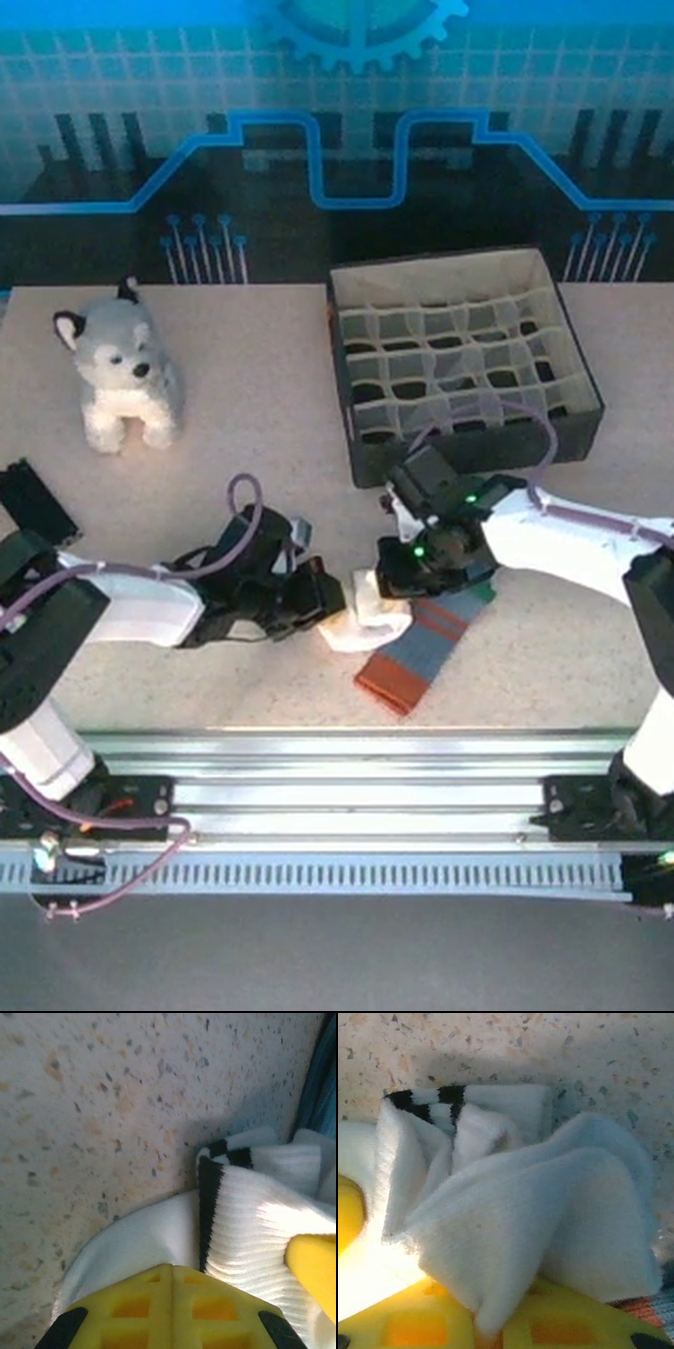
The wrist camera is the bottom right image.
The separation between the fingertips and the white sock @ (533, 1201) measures 30 millimeters.
